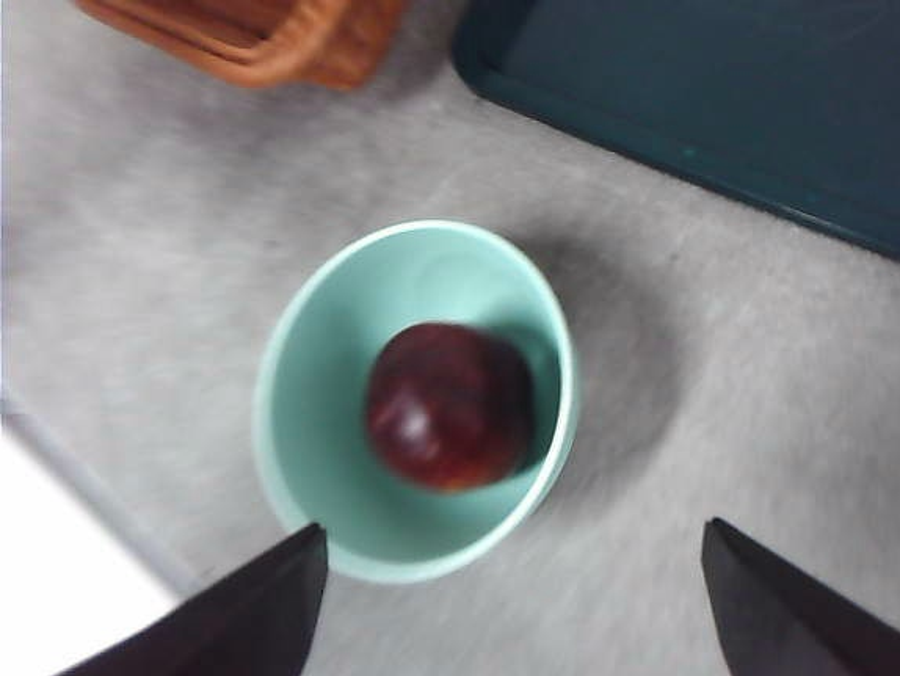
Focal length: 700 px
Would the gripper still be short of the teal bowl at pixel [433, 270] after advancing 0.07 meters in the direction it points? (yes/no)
yes
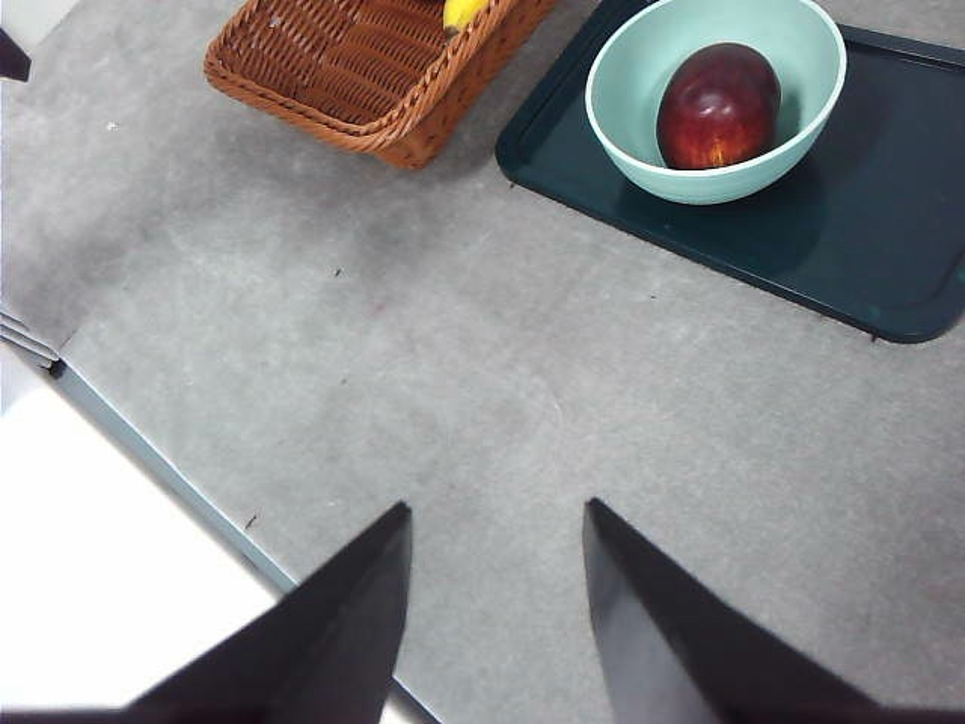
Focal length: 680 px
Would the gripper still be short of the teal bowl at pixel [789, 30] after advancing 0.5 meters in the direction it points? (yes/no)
no
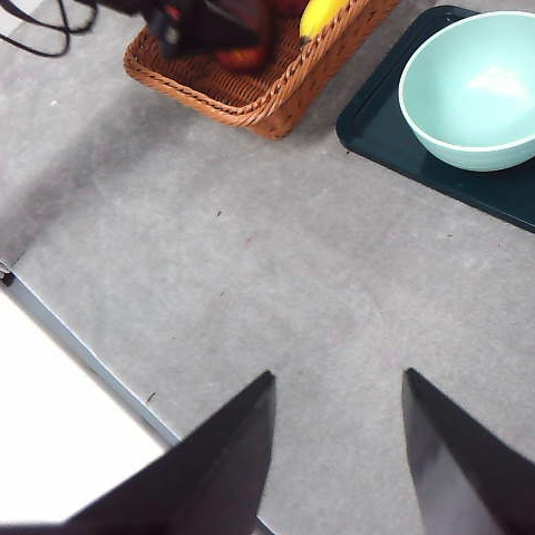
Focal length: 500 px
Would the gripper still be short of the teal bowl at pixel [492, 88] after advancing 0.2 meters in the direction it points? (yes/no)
yes
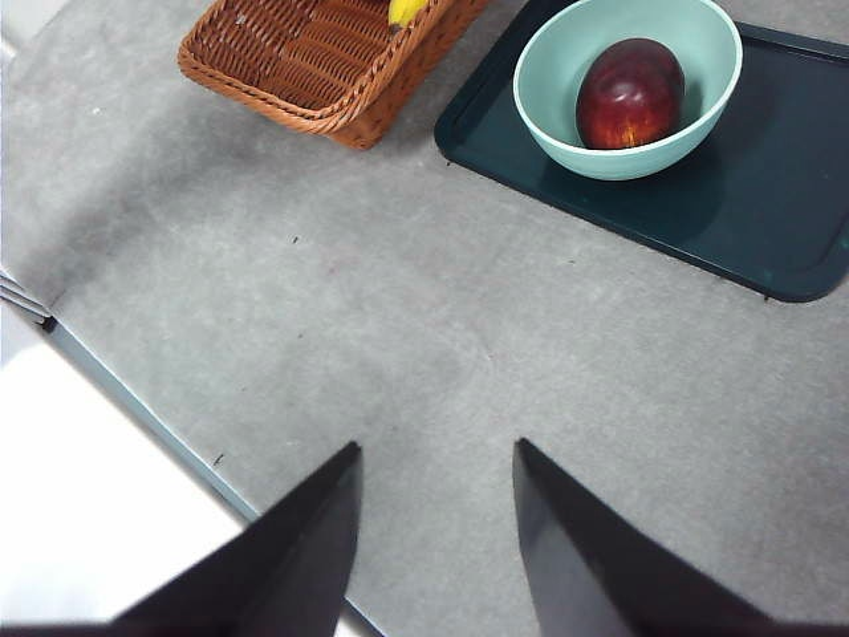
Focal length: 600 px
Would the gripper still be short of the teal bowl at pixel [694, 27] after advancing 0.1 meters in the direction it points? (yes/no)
yes
